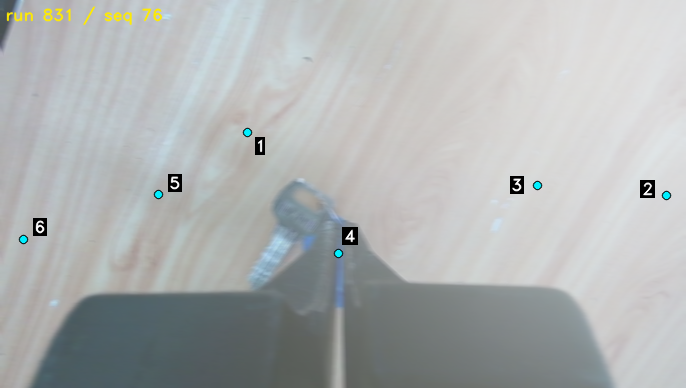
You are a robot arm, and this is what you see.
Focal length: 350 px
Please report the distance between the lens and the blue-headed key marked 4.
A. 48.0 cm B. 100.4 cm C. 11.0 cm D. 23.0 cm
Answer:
C
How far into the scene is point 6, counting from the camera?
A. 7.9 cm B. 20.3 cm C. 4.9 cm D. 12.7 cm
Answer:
D
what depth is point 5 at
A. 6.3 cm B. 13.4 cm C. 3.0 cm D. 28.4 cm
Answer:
B
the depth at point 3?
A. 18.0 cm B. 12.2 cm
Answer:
A
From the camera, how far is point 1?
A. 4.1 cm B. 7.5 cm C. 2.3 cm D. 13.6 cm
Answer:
D
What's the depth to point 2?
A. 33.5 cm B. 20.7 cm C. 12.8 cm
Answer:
B
